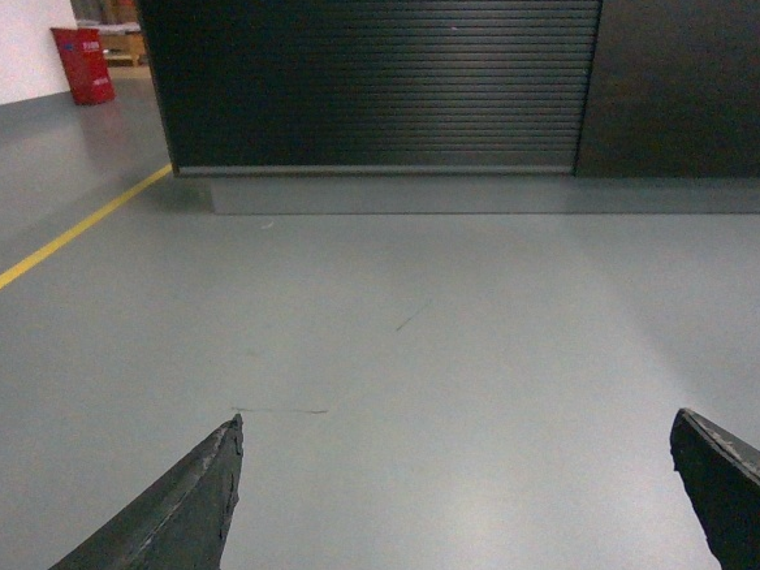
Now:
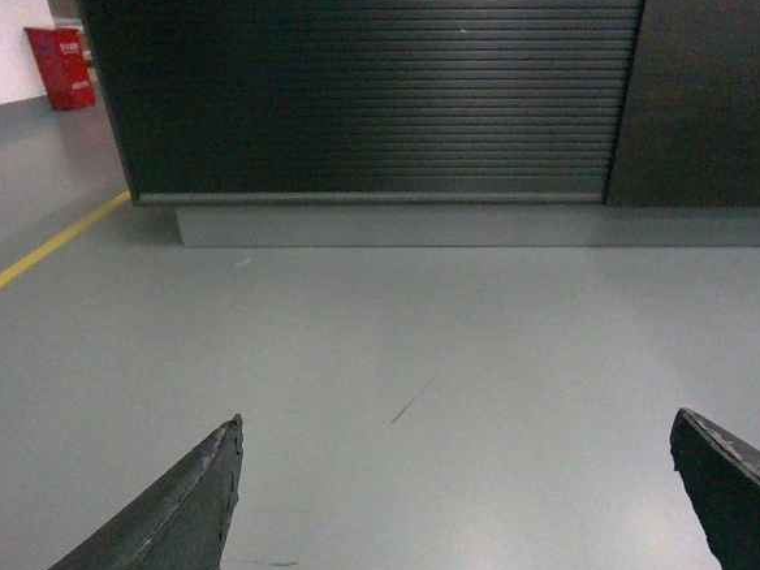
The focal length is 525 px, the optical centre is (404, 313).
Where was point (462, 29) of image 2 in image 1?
[452, 26]
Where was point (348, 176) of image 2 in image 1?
[359, 153]
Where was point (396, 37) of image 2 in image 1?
[401, 32]
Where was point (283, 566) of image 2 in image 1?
[318, 435]
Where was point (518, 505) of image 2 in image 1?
[501, 398]
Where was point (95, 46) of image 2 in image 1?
[149, 39]
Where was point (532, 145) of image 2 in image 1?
[519, 126]
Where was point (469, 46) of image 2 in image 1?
[464, 40]
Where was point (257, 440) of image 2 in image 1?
[291, 356]
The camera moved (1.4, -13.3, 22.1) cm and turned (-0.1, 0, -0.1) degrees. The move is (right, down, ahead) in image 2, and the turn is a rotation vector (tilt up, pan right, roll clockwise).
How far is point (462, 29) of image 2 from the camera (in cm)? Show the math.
Same point in image 1: (452, 26)
Lens distortion: small
With the camera's turn undone = (452, 26) rotated by (0.1, 0, 0.1) degrees = (453, 25)
Disparity in x = 453 - 462 = -9 px, too small to triangulate
Estimated depth ≈ 126.6 cm
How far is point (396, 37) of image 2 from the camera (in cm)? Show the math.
Same point in image 1: (401, 32)
Lens distortion: small
With the camera's turn undone = (401, 32) rotated by (0.1, 0, 0.1) degrees = (401, 31)
Disparity in y = 31 - 37 = -6 px, too small to triangulate
Estimated depth ≈ 127.8 cm
